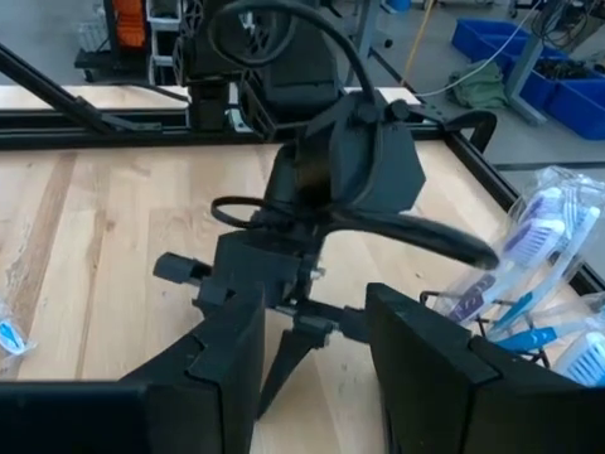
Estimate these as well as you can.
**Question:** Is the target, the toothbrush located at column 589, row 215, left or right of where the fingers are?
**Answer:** Pretty sure it's right.

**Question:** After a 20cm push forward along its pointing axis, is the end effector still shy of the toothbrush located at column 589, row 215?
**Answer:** Nope.

